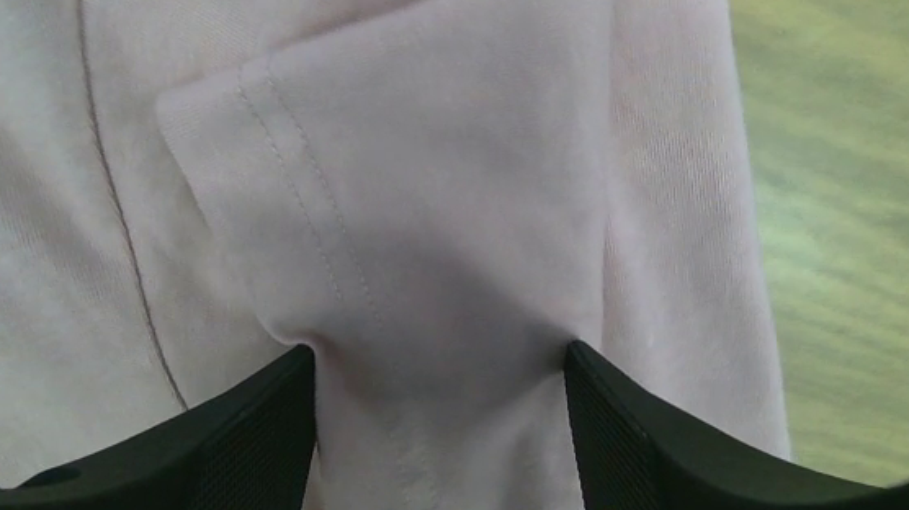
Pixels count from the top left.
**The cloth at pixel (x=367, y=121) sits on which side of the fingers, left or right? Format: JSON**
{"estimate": "left"}

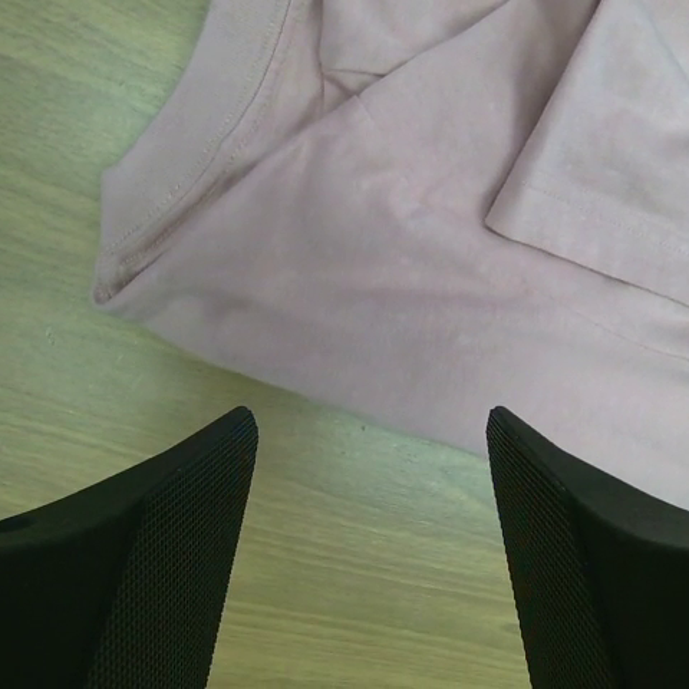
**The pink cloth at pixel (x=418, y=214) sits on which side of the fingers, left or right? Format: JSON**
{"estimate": "right"}

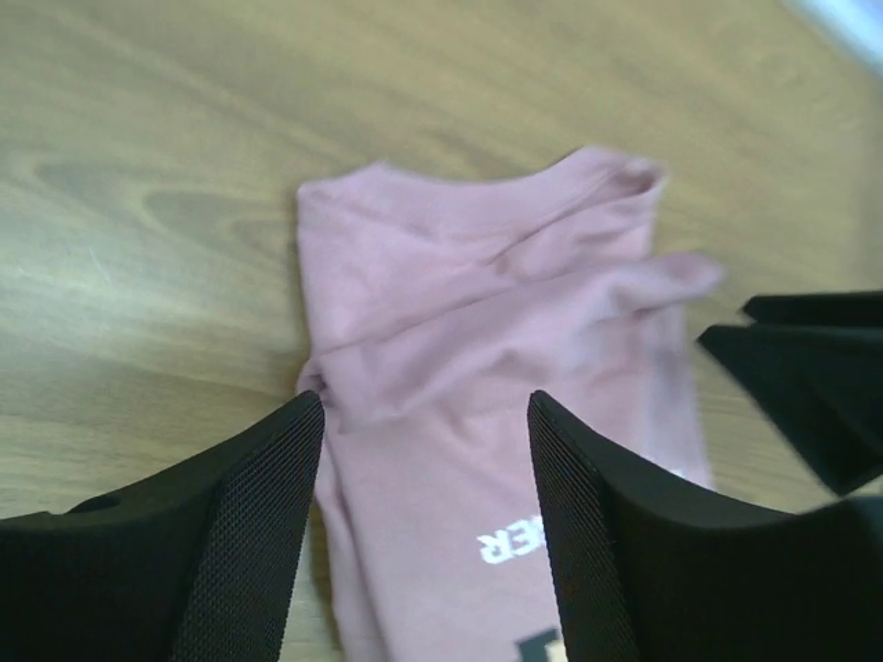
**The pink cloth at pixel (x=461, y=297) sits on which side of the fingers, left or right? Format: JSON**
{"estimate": "right"}

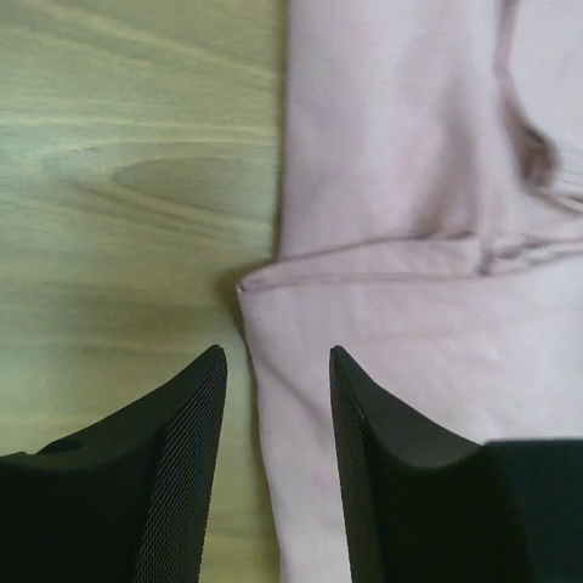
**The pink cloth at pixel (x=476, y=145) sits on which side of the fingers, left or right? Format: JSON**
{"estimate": "right"}

